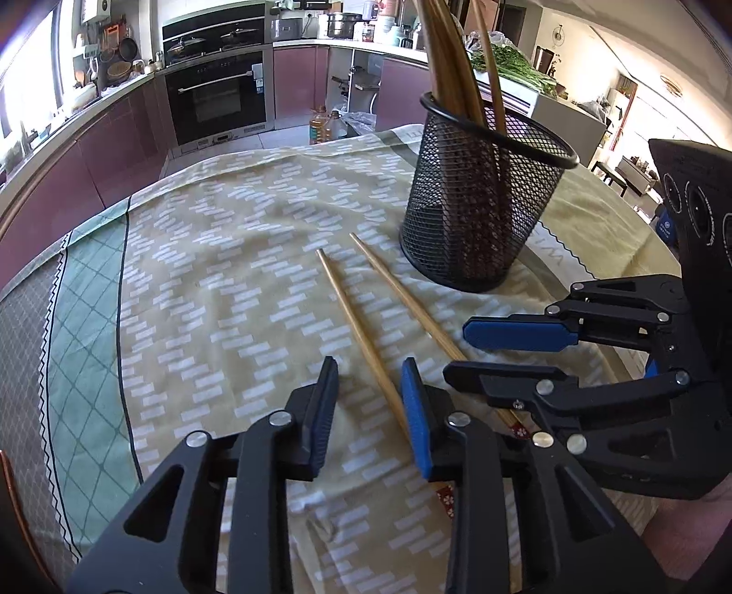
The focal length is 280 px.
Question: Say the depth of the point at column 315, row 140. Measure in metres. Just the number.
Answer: 1.649

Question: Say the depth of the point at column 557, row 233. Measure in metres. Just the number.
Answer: 0.223

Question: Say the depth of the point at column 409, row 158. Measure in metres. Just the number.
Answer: 0.264

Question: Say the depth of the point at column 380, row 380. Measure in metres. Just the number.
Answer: 0.127

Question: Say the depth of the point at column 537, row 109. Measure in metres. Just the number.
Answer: 0.521

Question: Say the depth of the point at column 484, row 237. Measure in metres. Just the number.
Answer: 0.138

